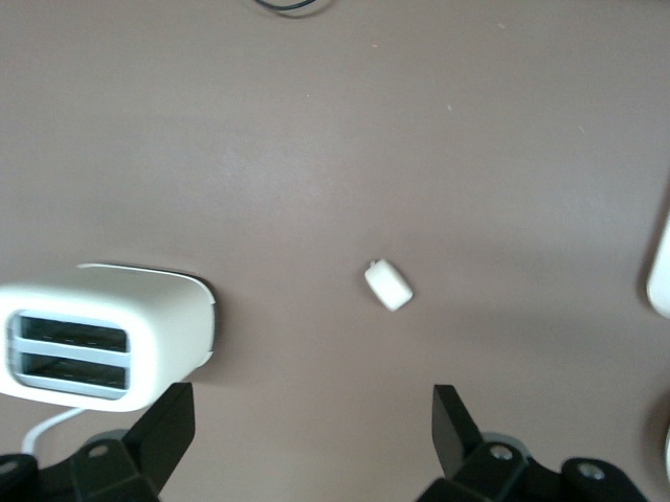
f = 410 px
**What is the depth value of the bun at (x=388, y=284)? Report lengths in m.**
0.523 m

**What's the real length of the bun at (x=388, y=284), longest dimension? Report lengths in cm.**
7.0 cm

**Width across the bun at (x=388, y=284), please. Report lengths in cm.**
4.2 cm

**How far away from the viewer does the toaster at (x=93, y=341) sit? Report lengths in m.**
0.448 m

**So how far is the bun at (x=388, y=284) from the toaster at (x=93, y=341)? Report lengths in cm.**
35.1 cm

